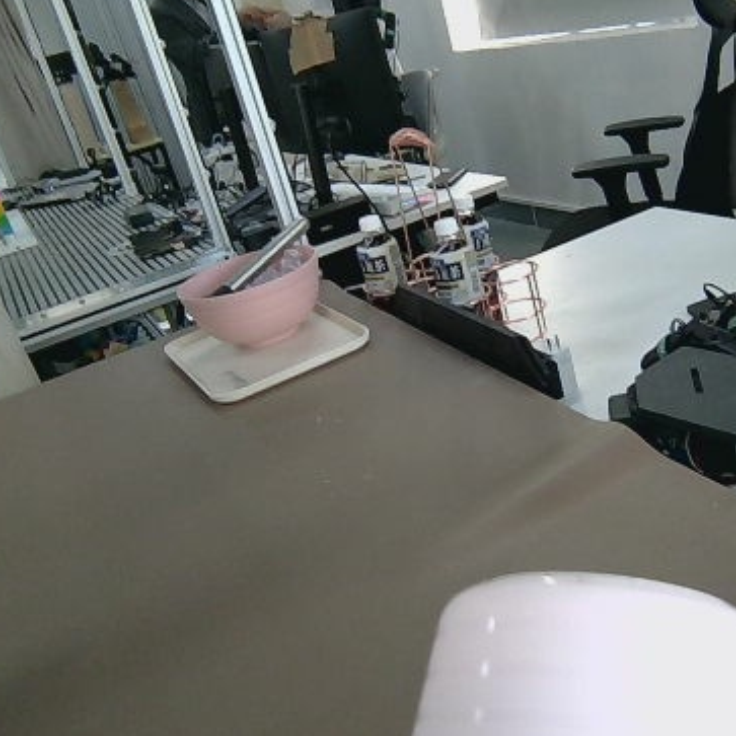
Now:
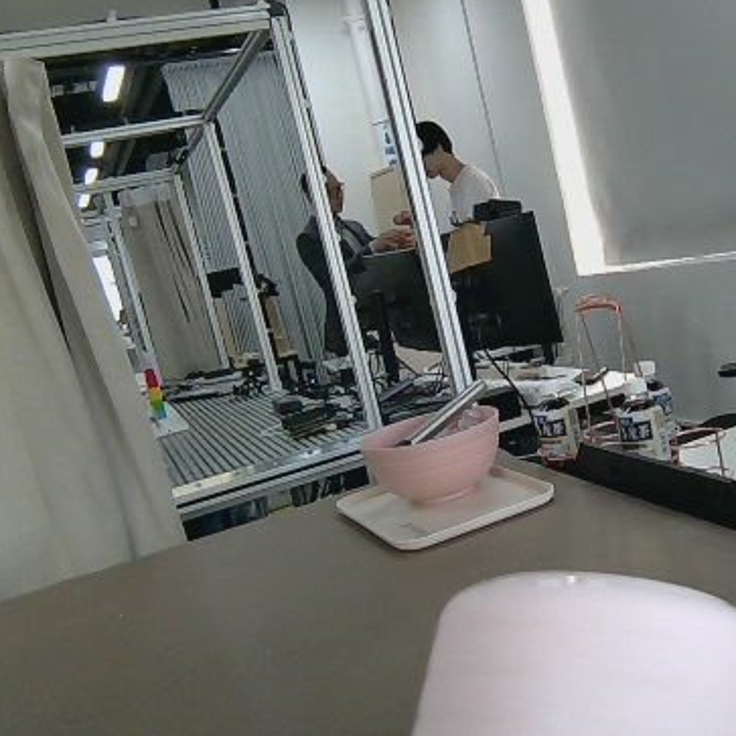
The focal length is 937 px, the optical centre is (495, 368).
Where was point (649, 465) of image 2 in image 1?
[452, 313]
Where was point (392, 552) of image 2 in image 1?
[212, 405]
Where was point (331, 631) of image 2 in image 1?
[142, 495]
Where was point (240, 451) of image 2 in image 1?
[88, 272]
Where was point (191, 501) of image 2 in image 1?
[38, 332]
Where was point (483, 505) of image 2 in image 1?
[304, 350]
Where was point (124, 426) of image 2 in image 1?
out of view
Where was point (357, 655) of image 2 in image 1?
[162, 521]
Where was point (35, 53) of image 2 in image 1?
out of view
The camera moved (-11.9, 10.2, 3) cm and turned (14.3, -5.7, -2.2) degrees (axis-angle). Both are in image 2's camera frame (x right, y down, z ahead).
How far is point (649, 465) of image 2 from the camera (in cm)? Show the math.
Match in image 1: (452, 313)
Lens distortion: small
With the camera's turn undone = (452, 313) rotated by (-14.3, 5.7, 2.2) degrees = (543, 549)
Disparity in x = 543 − 649 = -106 px
Pixels from centre = 543 − 495 = 48 px
Depth = (focal length × move right − pixels from centre × move ahead) ÷ disparity = (937 × (-11.9) − 48 × 3) ÷ (-106) = (-11150.3 − 144) ÷ (-106) = -11294.3 ÷ (-106) = 106.5 cm
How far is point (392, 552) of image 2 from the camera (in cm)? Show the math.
Match in image 1: (212, 405)
Lens distortion: small
With the camera's turn undone = (212, 405) rotated by (-14.3, 5.7, 2.2) degrees = (296, 633)
Disparity in x = 296 − 392 = -96 px
Pixels from centre = 296 − 495 = -199 px
Depth = (focal length × move right − pixels from centre × move ahead) ÷ disparity = (937 × (-11.9) − (-199) × 3) ÷ (-96) = (-11150.3 − (-597)) ÷ (-96) = -10553.3 ÷ (-96) = 109.9 cm
